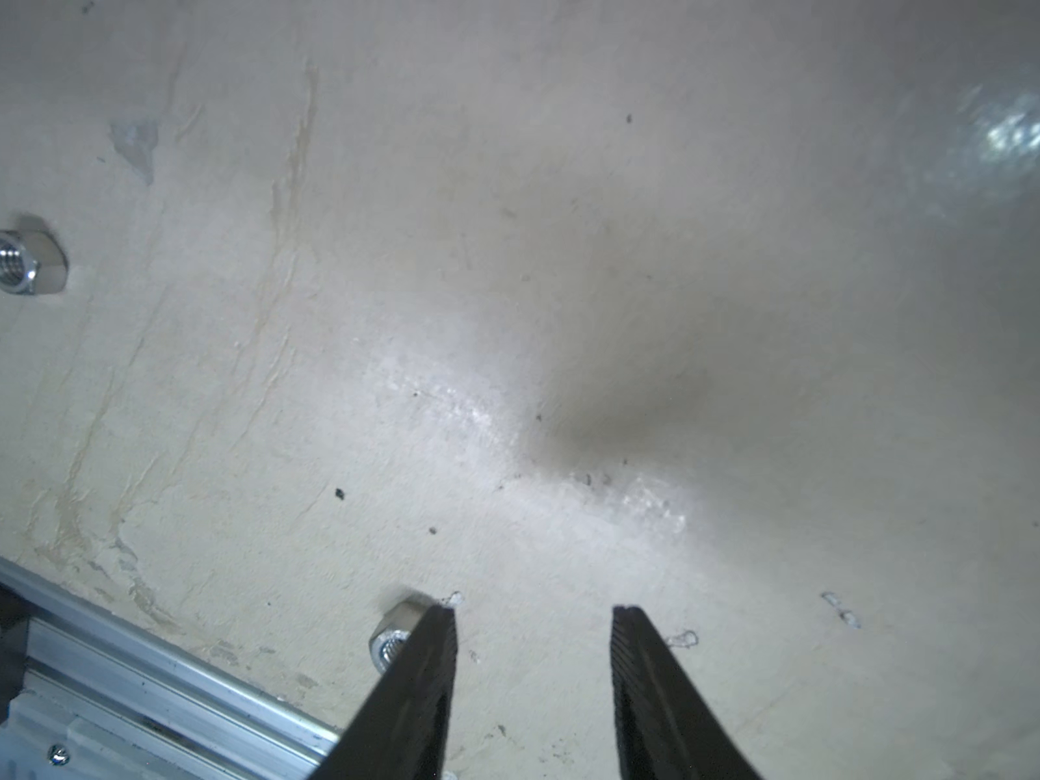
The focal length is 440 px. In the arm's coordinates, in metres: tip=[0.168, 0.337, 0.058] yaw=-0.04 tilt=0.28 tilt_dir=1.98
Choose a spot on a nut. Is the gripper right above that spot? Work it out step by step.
Nut: pixel (23, 258)
Going straight down, the gripper lands at: (556, 513)
Gap right in the image ≈ -0.176 m
Gap up in the image ≈ 0.077 m
Image right, in the arm's axes = (cos(yaw), sin(yaw)) = (cos(-0.04), sin(-0.04)) = (0.999, -0.040)
Image up, in the arm's axes = (-sin(yaw), cos(yaw)) = (0.040, 0.999)
Move = gap right · image right + gap up · image up = -0.176 · (0.999, -0.040) + 0.077 · (0.040, 0.999) = (-0.173, 0.084) m
Target = tip + move = (0.168, 0.337) + (-0.173, 0.084) = (-0.005, 0.421) m
Distance to move = √((-0.173)² + 0.084²) = 0.192 m
Lined up (within 0.02 m)? 0.192 ≥ 0.02, so no
